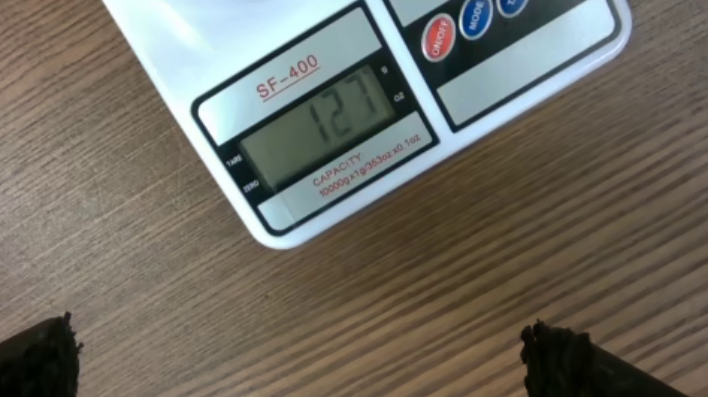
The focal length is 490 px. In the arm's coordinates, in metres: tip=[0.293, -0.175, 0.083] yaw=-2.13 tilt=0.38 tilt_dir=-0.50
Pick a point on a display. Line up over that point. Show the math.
Display: at (306, 136)
Spot straight below the gripper: (316, 246)
Error right in the picture ≈ -0.003 m
Error up in the picture ≈ 0.042 m
Picture right, in the arm's axes = (cos(yaw), sin(yaw)) = (cos(-2.13), sin(-2.13)) = (-0.531, -0.848)
Picture up, in the arm's axes = (-sin(yaw), cos(yaw)) = (0.848, -0.531)
Move = error right * picture right + error up * picture up = -0.003 * (-0.531, -0.848) + 0.042 * (0.848, -0.531) = (0.037, -0.020) m
Goal = tip + move = (0.293, -0.175) + (0.037, -0.020) = (0.330, -0.195) m
Length of the move = sqrt(0.037^2 + (-0.020)^2) = 0.042 m
Lined up before moving (within 0.02 m)? 0.042 >= 0.02, so no
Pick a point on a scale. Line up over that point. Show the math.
Scale: at (336, 70)
Spot straight below the gripper: (316, 246)
Error right in the picture ≈ 0.006 m
Error up in the picture ≈ 0.064 m
Picture right, in the arm's axes = (cos(yaw), sin(yaw)) = (cos(-2.13), sin(-2.13)) = (-0.531, -0.848)
Picture up, in the arm's axes = (-sin(yaw), cos(yaw)) = (0.848, -0.531)
Move = error right * picture right + error up * picture up = 0.006 * (-0.531, -0.848) + 0.064 * (0.848, -0.531) = (0.051, -0.039) m
Goal = tip + move = (0.293, -0.175) + (0.051, -0.039) = (0.344, -0.214) m
Length of the move = sqrt(0.051^2 + (-0.039)^2) = 0.064 m
Lined up before moving (within 0.02 m)? 0.064 >= 0.02, so no
